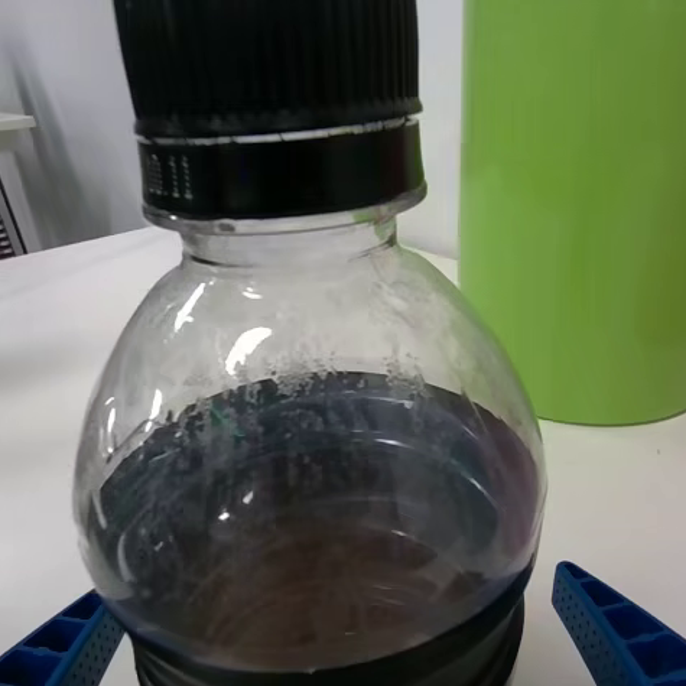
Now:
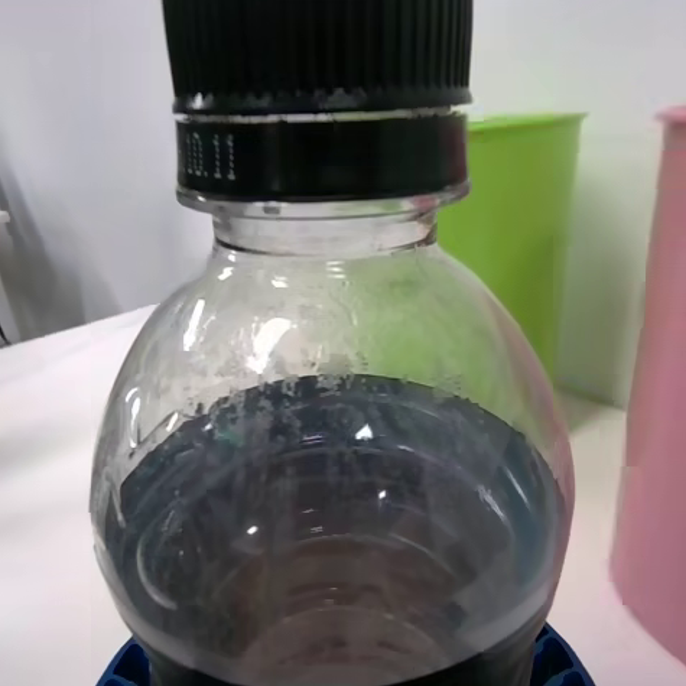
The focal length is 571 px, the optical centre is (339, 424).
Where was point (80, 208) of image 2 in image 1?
[110, 114]
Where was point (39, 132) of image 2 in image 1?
[66, 22]
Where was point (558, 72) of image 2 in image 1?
out of view
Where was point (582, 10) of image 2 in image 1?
out of view
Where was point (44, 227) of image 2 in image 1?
[71, 139]
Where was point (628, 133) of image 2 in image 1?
out of view
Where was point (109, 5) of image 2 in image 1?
out of view
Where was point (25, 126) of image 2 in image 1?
[50, 16]
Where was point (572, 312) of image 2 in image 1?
out of view
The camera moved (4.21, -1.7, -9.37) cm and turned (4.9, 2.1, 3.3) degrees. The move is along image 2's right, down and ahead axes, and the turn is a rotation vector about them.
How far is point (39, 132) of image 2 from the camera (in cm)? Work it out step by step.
Match in image 1: (66, 22)
Lens distortion: too large to triangulate
Estimated depth ≈ 126.8 cm
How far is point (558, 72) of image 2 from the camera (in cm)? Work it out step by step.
Match in image 1: out of view, so can't triangulate
Estimated depth ≈ 39.6 cm
